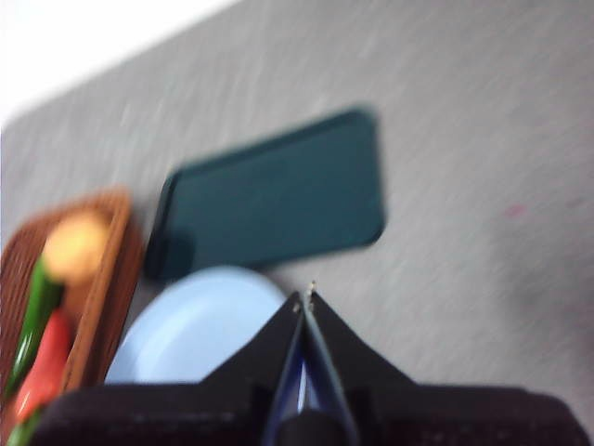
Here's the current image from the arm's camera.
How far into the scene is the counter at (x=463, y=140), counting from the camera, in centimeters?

34.9 cm.

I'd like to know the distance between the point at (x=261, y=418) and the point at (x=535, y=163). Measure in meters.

0.311 m.

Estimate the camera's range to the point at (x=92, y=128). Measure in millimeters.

695 mm.

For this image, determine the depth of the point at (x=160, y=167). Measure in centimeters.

53.7 cm.

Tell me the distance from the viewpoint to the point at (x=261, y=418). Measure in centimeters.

6.6 cm.

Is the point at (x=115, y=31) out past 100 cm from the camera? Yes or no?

No.

